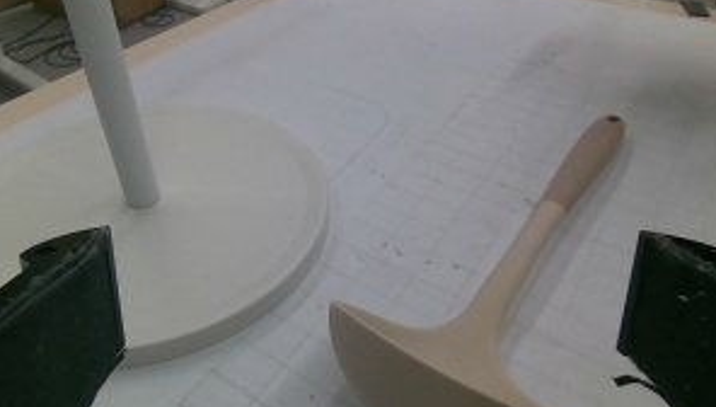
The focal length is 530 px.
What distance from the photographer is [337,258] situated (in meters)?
0.276

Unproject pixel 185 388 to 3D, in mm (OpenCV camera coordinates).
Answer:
(-72, 77, 211)

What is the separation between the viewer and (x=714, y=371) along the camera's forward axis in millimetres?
78

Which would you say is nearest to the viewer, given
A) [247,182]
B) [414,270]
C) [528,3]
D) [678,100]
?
[414,270]

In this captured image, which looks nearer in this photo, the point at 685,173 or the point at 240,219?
the point at 240,219

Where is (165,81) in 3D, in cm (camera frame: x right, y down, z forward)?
(-15.8, -10.0, 42.3)

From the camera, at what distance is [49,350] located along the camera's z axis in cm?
6.5

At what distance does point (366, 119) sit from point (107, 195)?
0.187 metres

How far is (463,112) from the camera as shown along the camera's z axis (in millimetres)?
402

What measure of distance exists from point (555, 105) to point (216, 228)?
0.280 m

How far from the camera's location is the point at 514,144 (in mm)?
371

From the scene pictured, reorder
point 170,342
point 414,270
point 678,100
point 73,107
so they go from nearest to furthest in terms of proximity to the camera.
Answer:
point 170,342, point 414,270, point 73,107, point 678,100

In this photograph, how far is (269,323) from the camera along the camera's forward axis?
0.788ft

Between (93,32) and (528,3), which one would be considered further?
(528,3)

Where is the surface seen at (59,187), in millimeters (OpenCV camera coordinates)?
(-174, -9, 292)

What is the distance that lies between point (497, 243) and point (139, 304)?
7.34 inches

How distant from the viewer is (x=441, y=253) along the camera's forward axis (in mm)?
283

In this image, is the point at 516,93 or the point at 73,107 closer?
the point at 73,107

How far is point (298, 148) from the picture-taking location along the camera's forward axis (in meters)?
0.334

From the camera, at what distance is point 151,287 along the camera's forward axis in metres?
0.239

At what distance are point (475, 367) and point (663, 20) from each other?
0.498 meters

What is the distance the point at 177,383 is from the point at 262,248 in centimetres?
7.8

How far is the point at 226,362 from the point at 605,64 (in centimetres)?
41.7
